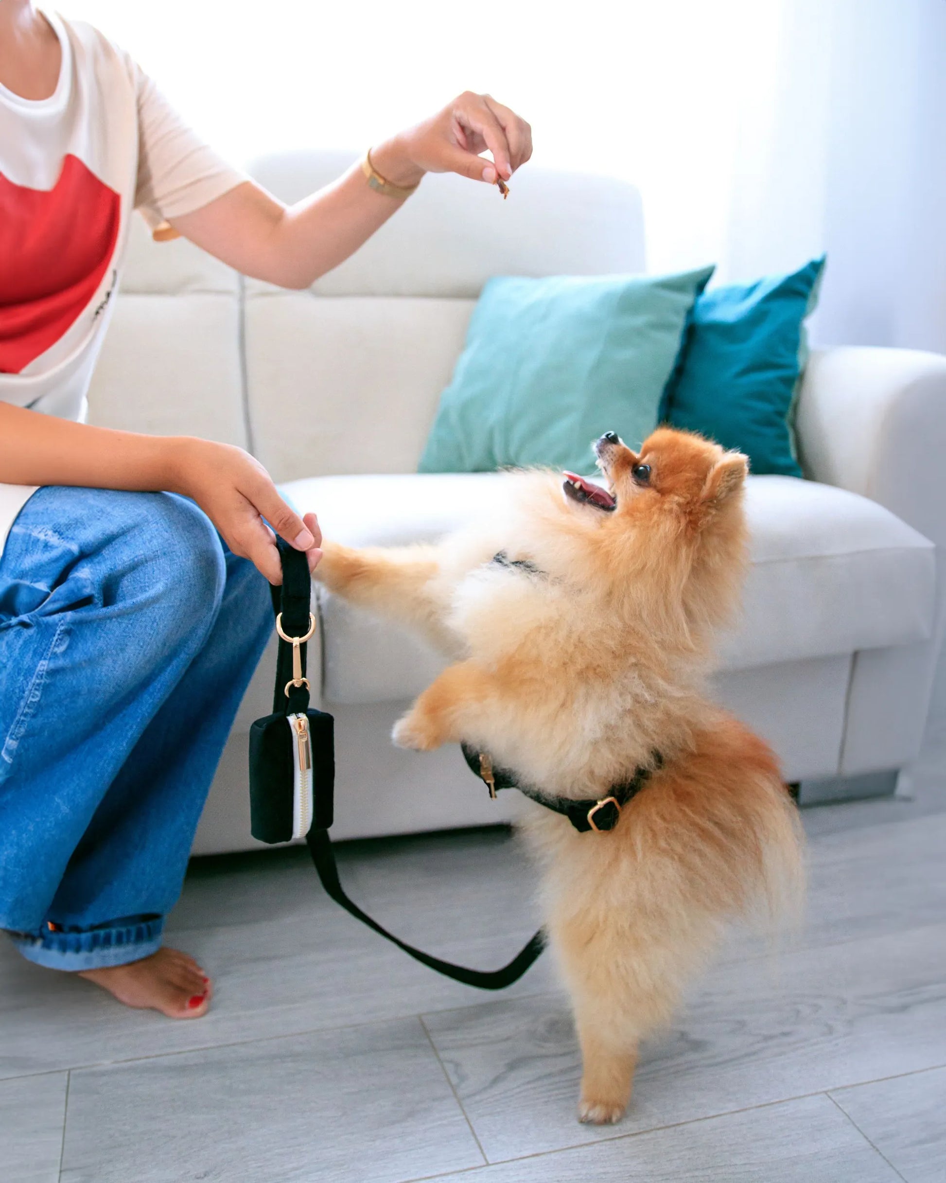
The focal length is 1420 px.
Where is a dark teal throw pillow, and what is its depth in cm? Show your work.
Location: (746, 368)
Opposite edges: (727, 446), (767, 278)
Span in the image = √((767 − 727)² + (446 − 278)²) = 173 px
Real span ≈ 21.7 cm
Distance from the camera = focal length × real span / span in the image = 1420 × 21.7 / 173 = 178.1 cm
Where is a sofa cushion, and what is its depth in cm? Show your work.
Location: (786, 587)
Opposite edges: (323, 596), (933, 577)
Span in the image = √((933 − 323)² + (596 − 577)²) = 610 px
Real span ≈ 67.1 cm
Distance from the camera = focal length × real span / span in the image = 1420 × 67.1 / 610 = 156.2 cm
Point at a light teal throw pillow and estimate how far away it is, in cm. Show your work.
Location: (559, 369)
Opposite edges: (420, 464), (711, 274)
Span in the image = √((711 − 420)² + (464 − 274)²) = 348 px
Real span ≈ 43.5 cm
Distance from the camera = focal length × real span / span in the image = 1420 × 43.5 / 348 = 177.5 cm
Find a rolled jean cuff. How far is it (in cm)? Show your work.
Location: (92, 944)
Opposite edges: (20, 952), (160, 936)
Span in the image = √((160 − 20)² + (952 − 936)²) = 141 px
Real span ≈ 13.0 cm
Distance from the camera = focal length × real span / span in the image = 1420 × 13.0 / 141 = 130.9 cm
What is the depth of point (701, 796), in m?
1.185
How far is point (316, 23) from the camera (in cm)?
203.7
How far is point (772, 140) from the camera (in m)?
2.303
